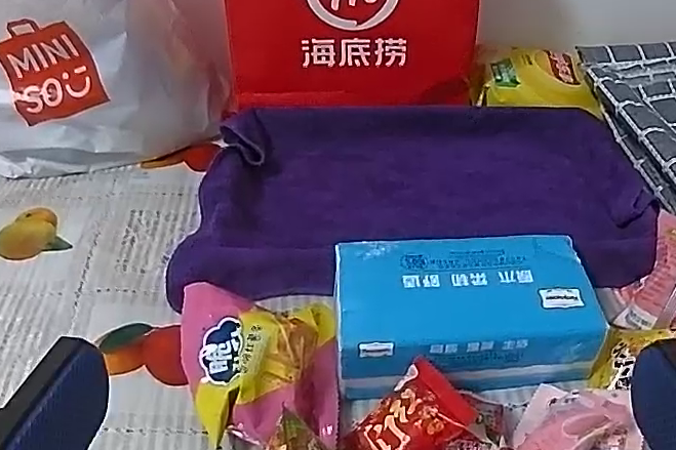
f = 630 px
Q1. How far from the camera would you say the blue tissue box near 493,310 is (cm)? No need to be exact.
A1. roughly 34 cm

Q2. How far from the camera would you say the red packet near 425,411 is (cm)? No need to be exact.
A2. roughly 30 cm

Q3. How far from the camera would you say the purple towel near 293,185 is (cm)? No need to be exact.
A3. roughly 54 cm

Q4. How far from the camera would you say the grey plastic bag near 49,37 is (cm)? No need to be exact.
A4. roughly 47 cm

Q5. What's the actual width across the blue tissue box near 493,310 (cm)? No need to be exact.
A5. roughly 9 cm

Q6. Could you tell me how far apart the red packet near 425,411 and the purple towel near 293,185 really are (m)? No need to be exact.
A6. roughly 0.28 m

